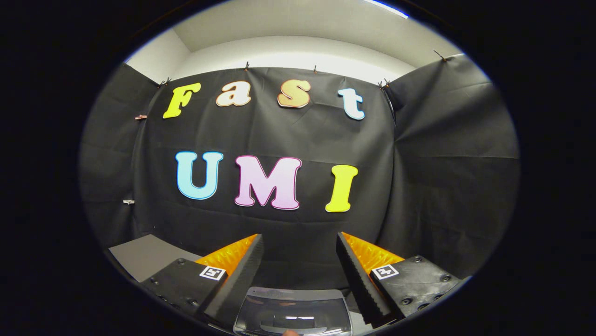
How far is point <229, 210> from where the picture was taken? A rough figure will do. 60 centimeters
Does point <267, 111> sit beyond the 100 centimeters mark from the camera? No
Give the depth of point <179, 126> relative to the camera. A rough figure will do. 53 centimeters
